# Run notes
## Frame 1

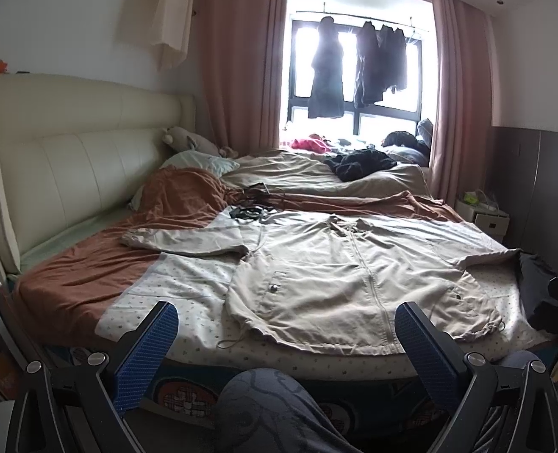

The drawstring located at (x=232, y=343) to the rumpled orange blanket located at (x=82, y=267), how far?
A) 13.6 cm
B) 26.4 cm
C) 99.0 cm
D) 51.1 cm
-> D
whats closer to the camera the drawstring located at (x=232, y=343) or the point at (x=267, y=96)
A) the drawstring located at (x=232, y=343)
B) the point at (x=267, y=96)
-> A
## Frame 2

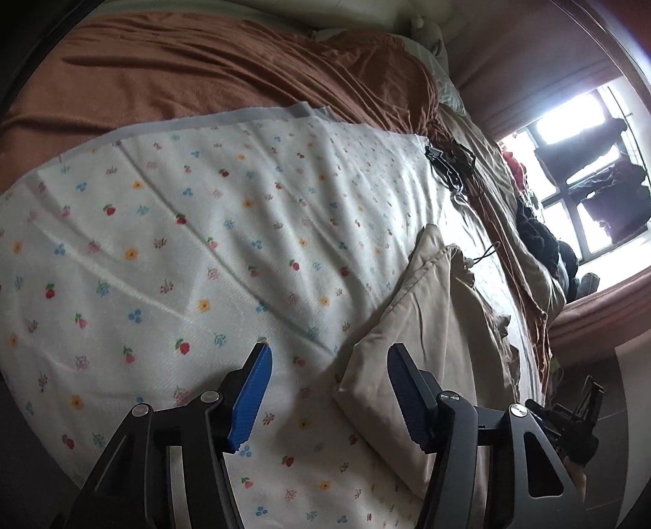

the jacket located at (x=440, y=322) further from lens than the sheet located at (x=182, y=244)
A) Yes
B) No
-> A
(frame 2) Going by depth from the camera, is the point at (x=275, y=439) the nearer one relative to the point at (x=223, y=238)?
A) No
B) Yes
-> B
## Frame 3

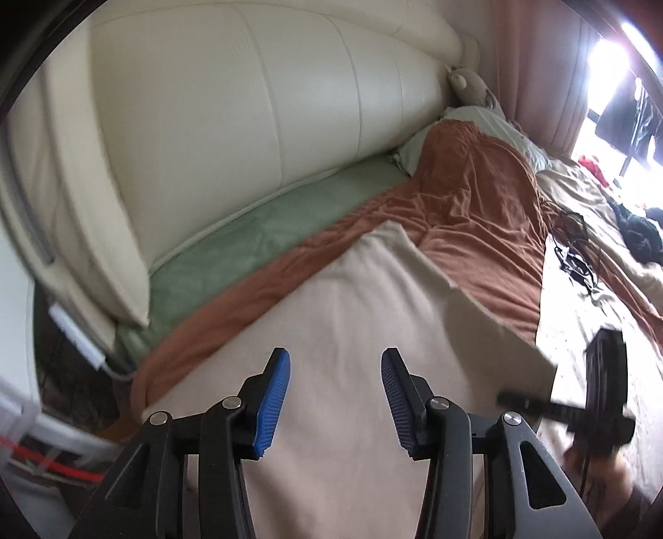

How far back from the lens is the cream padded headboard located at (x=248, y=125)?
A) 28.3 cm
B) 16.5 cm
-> A
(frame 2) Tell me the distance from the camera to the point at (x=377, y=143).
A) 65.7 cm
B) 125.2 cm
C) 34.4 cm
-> C
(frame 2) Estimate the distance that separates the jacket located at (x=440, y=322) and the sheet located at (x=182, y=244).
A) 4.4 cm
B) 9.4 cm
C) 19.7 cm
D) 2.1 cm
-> C
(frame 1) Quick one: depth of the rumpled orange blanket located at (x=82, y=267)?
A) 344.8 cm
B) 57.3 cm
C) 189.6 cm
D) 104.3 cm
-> B
